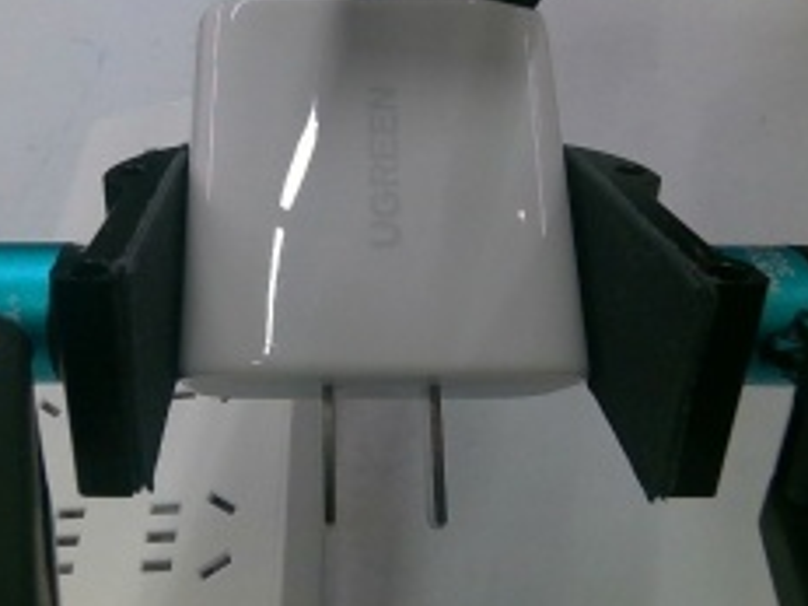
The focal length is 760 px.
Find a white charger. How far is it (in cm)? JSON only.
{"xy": [383, 264], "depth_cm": 8.2}
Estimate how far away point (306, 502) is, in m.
0.186
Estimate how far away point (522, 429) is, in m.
0.199
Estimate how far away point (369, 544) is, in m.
0.191
